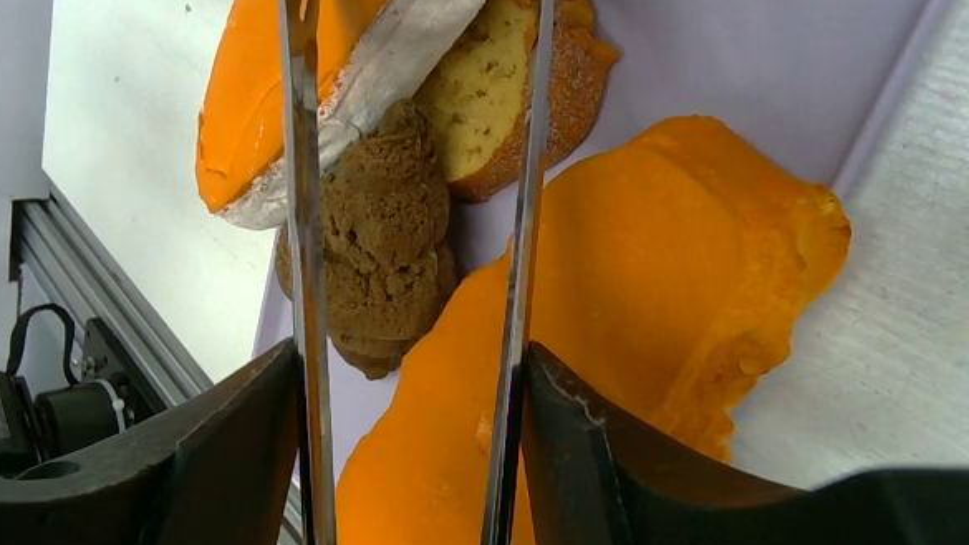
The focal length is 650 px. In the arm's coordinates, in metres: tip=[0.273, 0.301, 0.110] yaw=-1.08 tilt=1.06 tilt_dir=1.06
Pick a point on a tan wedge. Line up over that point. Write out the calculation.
Tan wedge: at (489, 110)
Where the gripper would land: (534, 336)
Gap right in the picture: about -0.031 m
Gap up in the picture: about 0.070 m
Picture right, in the arm's axes = (cos(yaw), sin(yaw)) = (cos(-1.08), sin(-1.08)) = (0.471, -0.882)
Picture up, in the arm's axes = (-sin(yaw), cos(yaw)) = (0.882, 0.471)
Move = gap right * picture right + gap up * picture up = -0.031 * (0.471, -0.882) + 0.070 * (0.882, 0.471) = (0.047, 0.060) m
Goal = tip + move = (0.273, 0.301) + (0.047, 0.060) = (0.320, 0.361) m
Distance to move = sqrt(0.047^2 + 0.060^2) = 0.076 m
Lined up to begin with (within 0.02 m)? 0.076 >= 0.02, so no
